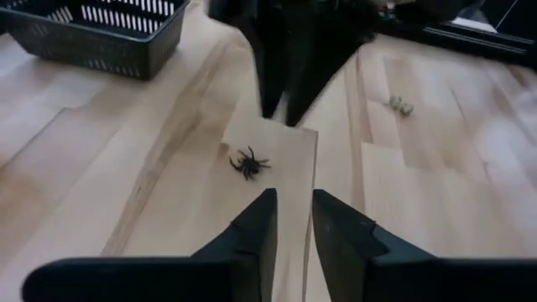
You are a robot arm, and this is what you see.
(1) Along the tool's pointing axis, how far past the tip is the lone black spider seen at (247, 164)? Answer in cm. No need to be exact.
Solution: Around 12 cm.
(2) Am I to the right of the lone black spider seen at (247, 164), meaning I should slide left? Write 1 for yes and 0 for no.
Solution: 1
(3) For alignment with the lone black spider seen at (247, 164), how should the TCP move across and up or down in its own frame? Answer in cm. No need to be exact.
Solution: Left 3 cm and down 3 cm.
